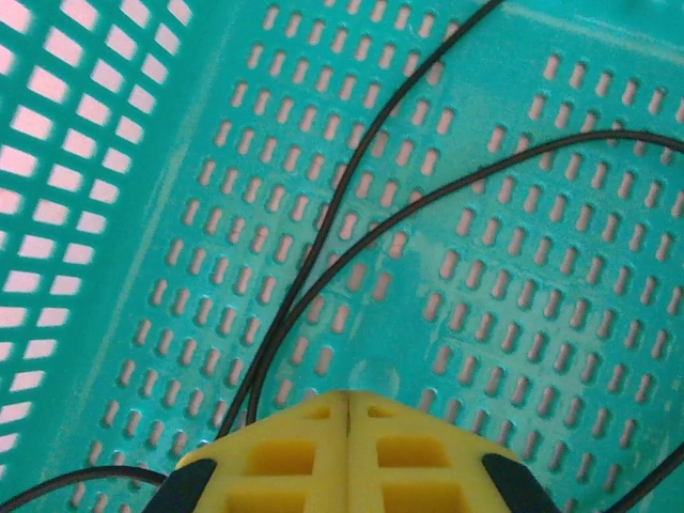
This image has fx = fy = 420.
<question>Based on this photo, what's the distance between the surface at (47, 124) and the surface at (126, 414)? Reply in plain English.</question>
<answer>Looks like 9.6 cm.</answer>
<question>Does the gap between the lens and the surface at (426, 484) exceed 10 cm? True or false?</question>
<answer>False</answer>
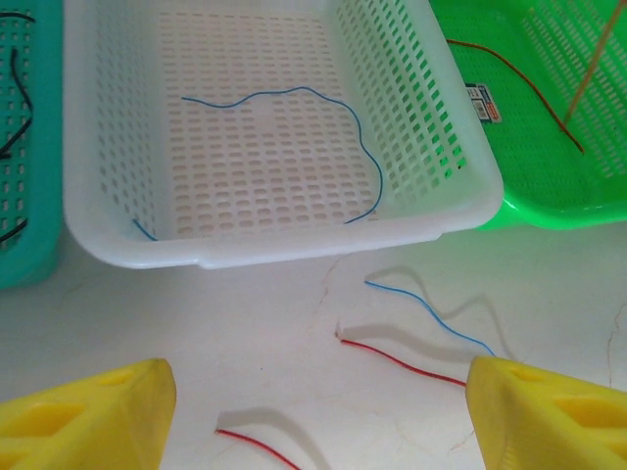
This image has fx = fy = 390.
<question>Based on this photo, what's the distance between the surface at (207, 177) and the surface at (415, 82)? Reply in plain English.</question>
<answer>Looks like 19.0 cm.</answer>
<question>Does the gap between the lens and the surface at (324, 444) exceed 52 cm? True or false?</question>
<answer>False</answer>
